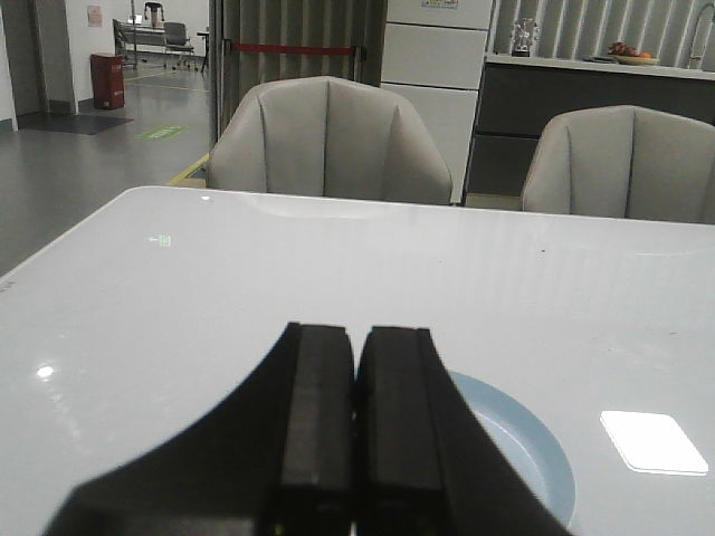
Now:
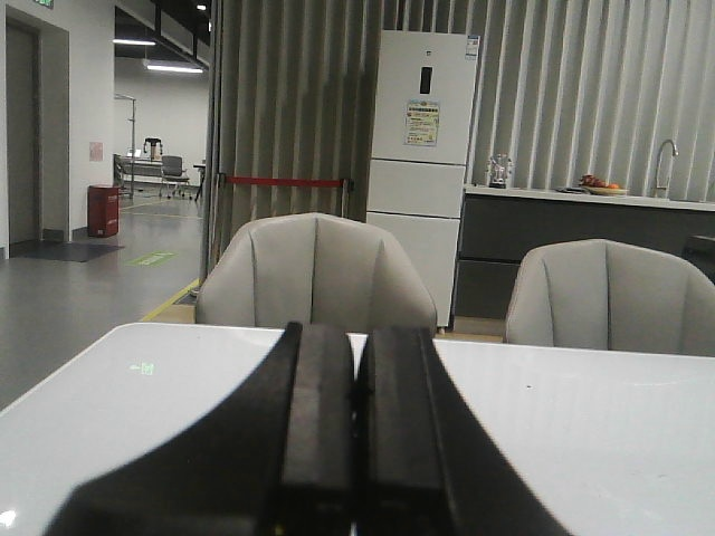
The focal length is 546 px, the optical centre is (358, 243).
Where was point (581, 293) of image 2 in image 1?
[603, 161]
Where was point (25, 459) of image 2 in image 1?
[45, 306]
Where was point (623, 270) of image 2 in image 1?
[650, 137]
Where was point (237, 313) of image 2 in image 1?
[248, 180]
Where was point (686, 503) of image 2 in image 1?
[696, 355]
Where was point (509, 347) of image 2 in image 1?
[524, 215]
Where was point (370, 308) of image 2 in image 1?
[384, 176]
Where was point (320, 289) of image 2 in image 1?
[332, 157]
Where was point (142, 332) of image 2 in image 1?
[154, 194]
